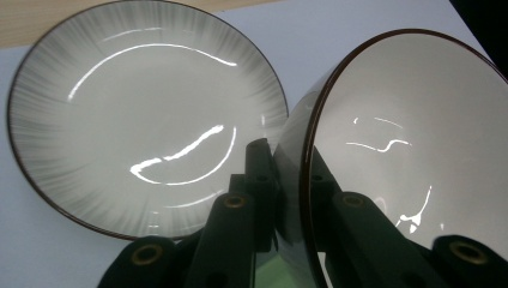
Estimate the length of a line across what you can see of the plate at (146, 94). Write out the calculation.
True size: about 17.5 cm
Edges: (53, 207), (222, 20)
Size in the image = sqrt((222 - 53)^2 + (207 - 20)^2) = 252 px
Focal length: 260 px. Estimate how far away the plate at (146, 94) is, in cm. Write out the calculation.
Depth = focal length * true size / size in the image = 260 * 17.5 / 252 = 18.1 cm
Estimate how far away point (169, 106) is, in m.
0.203
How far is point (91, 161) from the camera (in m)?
0.173
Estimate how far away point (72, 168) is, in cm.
16.4
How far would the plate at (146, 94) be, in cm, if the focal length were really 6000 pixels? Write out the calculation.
Depth = focal length * true size / size in the image = 6000 * 17.5 / 252 = 416.7 cm
